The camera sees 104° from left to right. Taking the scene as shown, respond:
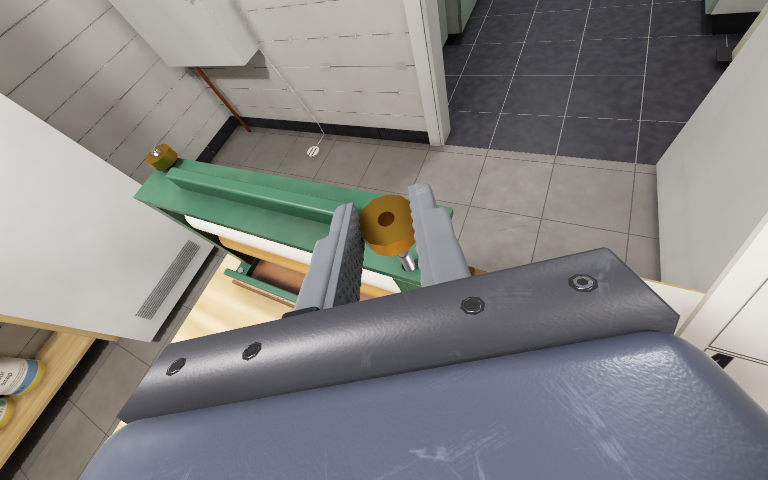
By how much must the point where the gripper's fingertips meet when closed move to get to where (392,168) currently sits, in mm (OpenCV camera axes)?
(45, -369, 1458)

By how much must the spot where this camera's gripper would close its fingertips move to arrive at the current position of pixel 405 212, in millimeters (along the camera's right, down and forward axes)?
(9, 2, -9)

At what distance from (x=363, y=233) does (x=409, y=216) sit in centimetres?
2.4

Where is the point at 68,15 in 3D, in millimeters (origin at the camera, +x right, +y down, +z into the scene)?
(-1434, -1020, 1364)

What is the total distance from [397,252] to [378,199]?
1.16 inches

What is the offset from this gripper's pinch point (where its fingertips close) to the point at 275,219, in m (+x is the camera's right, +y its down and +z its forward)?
(-0.096, -0.003, 0.108)

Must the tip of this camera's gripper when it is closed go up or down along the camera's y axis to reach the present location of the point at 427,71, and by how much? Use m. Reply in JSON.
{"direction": "up", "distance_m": 0.680}

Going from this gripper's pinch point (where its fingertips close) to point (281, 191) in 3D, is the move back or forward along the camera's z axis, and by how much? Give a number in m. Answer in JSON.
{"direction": "forward", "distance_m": 0.091}

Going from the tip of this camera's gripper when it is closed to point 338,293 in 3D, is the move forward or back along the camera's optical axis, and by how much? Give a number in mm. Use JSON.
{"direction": "back", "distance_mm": 55}

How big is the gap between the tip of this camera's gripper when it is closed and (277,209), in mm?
138

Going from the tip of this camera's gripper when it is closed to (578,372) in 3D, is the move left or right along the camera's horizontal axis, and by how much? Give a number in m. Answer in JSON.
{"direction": "right", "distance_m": 0.027}

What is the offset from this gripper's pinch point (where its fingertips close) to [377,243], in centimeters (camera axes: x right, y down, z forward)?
(-0.4, 1.7, -1.3)

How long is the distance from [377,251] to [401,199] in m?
0.029

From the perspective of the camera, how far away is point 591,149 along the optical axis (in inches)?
52.97

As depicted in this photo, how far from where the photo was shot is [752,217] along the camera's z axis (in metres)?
0.674

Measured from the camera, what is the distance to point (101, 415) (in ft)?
4.544

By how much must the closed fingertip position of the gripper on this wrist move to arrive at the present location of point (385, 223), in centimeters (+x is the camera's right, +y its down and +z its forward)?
(0.0, 0.7, 0.2)

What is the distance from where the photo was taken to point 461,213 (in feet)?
4.499

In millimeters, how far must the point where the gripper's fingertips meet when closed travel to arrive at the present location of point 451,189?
1352

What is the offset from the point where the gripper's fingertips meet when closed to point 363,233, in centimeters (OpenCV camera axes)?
(-1.1, 1.2, -0.8)
